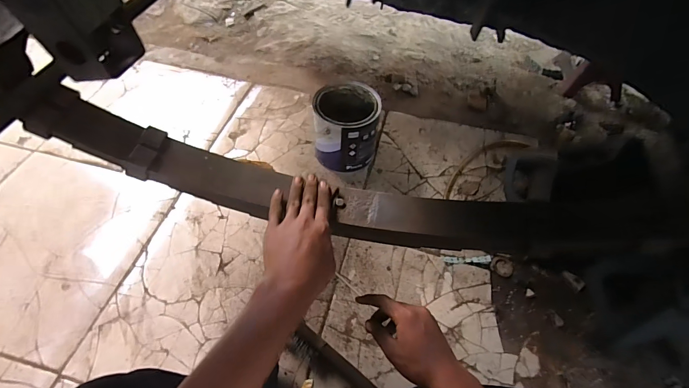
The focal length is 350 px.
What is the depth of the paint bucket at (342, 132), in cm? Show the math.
Endpoints: (346, 82), (346, 172)
True span ≈ 21.4 cm
Span in pixels = 172 - 82 = 90 px
Distance from the camera = focal length × true span / span in pixels = 350 × 21.4 / 90 = 83.2 cm
